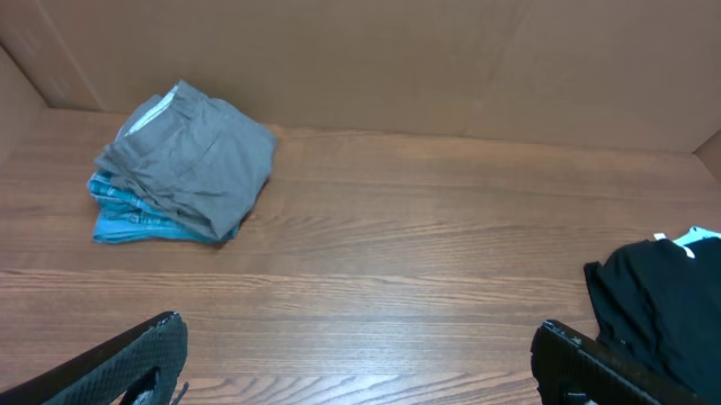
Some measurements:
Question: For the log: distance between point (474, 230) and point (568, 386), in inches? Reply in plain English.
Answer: Estimated: 26.8 in.

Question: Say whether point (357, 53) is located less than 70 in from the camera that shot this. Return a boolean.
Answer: True

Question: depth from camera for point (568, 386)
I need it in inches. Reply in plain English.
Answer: Estimated at 3.2 in.

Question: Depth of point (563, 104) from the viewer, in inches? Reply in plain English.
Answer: Looks like 32.9 in.

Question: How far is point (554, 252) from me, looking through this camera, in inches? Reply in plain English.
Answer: Roughly 28.8 in from the viewpoint.

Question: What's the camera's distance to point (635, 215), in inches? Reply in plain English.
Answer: Somewhere near 32.5 in.

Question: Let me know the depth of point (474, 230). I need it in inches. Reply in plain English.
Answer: I'd estimate 29.0 in.

